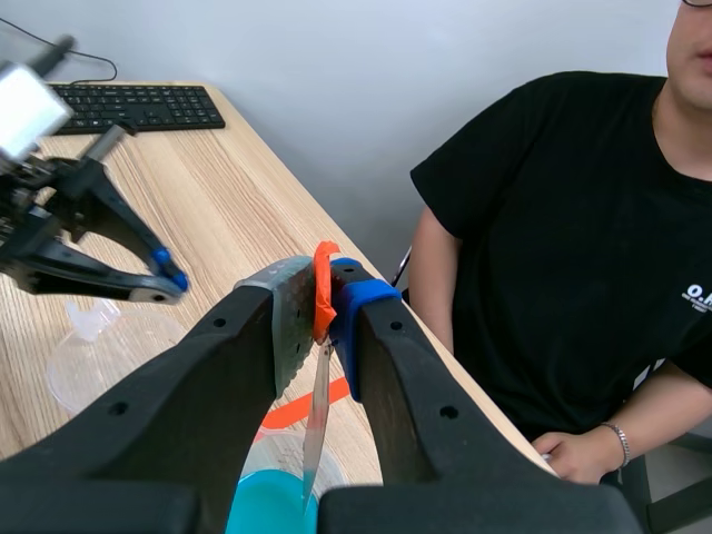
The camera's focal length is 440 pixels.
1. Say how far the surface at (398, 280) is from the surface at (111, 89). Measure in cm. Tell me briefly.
Roughly 62.0cm.
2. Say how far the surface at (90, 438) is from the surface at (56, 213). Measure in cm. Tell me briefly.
Roughly 22.6cm.
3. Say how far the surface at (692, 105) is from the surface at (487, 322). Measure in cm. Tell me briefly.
Roughly 37.4cm.
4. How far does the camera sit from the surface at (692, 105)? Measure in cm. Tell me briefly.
47.0cm, roughly.
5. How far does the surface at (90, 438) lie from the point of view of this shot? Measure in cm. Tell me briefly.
The surface at (90, 438) sits about 5.6cm away.
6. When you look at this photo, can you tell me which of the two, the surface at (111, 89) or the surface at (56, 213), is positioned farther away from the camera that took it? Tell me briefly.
The surface at (111, 89), by depth.
